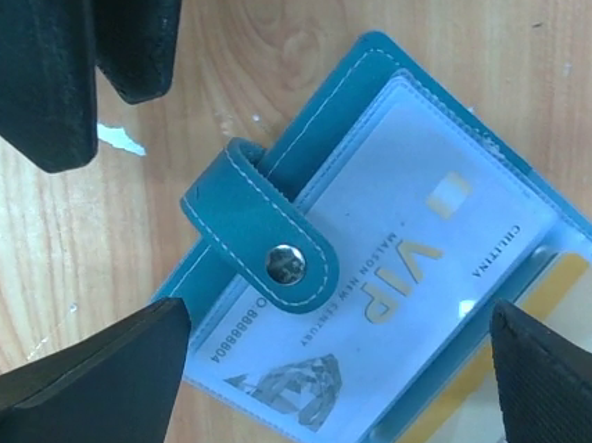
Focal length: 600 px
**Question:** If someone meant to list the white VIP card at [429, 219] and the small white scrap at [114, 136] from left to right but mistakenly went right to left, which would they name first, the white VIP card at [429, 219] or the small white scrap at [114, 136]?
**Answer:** the white VIP card

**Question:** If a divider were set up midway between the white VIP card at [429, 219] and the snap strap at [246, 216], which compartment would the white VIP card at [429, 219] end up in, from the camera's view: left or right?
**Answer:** right

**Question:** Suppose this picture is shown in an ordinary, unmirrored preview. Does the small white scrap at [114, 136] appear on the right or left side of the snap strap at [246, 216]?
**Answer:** left

